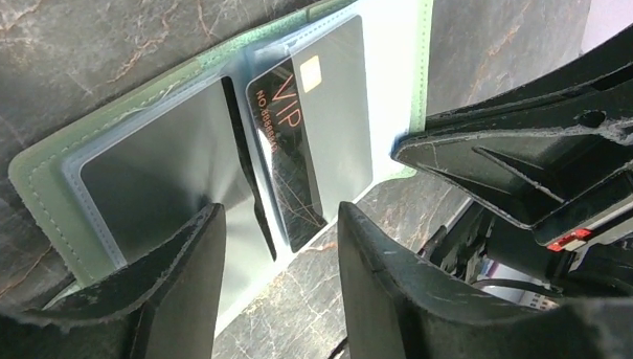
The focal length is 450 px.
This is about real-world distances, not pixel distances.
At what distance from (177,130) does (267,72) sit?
0.110ft

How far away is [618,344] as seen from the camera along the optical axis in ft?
0.11

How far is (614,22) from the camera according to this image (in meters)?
0.54

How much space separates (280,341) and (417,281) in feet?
0.50

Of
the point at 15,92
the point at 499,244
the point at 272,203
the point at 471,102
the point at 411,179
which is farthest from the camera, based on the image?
the point at 499,244

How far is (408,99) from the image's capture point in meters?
0.20

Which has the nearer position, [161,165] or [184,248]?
[184,248]

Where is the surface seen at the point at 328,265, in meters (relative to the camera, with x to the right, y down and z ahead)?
(0.005, 0.044, 0.234)

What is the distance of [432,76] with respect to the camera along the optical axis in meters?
0.26

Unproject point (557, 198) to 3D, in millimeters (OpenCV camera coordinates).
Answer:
(109, 8, 214)

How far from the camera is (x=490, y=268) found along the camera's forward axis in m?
0.43

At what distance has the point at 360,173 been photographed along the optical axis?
0.20 metres

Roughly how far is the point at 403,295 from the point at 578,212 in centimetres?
16.8

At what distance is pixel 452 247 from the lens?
36.2 centimetres

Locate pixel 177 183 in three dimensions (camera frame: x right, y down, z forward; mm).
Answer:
(-42, 1, 133)

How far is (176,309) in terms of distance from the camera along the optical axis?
83 mm

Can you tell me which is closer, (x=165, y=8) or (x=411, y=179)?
(x=165, y=8)

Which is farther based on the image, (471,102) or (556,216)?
(471,102)

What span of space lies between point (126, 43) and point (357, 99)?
0.303ft

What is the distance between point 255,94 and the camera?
0.14 meters

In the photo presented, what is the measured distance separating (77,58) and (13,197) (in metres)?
0.04

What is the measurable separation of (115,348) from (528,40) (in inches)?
15.85

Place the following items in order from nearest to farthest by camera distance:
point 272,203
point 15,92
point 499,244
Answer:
point 15,92 < point 272,203 < point 499,244
